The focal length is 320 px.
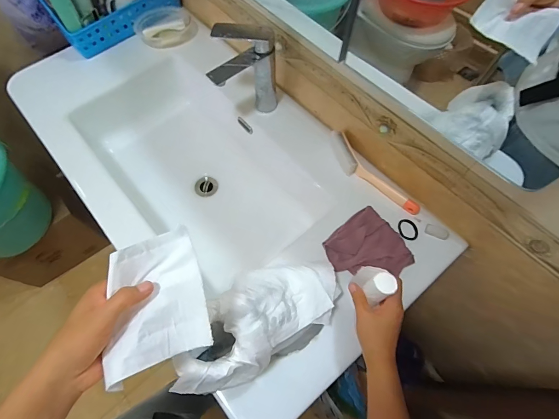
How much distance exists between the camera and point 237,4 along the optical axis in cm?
70.7

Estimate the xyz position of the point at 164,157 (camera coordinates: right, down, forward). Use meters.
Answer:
(-0.328, -0.147, 0.900)

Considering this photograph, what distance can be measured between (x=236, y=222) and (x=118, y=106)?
43.2 centimetres

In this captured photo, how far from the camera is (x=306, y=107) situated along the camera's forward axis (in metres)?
0.736

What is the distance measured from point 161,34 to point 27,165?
70.7 centimetres

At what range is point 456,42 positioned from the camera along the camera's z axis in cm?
167.2

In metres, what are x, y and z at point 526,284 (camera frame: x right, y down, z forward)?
(0.428, 0.132, 0.576)

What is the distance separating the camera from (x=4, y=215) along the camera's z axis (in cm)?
91.3

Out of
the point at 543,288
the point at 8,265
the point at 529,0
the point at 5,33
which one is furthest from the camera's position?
the point at 8,265

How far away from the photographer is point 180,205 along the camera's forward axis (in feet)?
2.943

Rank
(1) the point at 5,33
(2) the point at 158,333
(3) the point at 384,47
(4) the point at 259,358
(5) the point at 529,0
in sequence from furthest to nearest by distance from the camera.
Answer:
(3) the point at 384,47 > (1) the point at 5,33 > (5) the point at 529,0 > (4) the point at 259,358 > (2) the point at 158,333

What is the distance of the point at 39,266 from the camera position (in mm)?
1234

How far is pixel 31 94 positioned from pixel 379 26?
1.364m

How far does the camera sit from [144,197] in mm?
871

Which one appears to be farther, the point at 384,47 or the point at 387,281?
the point at 384,47

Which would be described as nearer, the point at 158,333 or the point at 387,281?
the point at 158,333

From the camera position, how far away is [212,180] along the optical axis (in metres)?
0.836

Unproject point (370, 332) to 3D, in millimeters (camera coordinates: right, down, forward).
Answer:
(127, 173, 454)

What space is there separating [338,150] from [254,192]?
10.54 inches

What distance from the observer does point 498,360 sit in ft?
2.650

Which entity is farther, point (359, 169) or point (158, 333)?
point (359, 169)

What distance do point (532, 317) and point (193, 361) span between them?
62.7 centimetres

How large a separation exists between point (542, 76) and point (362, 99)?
1.177 ft
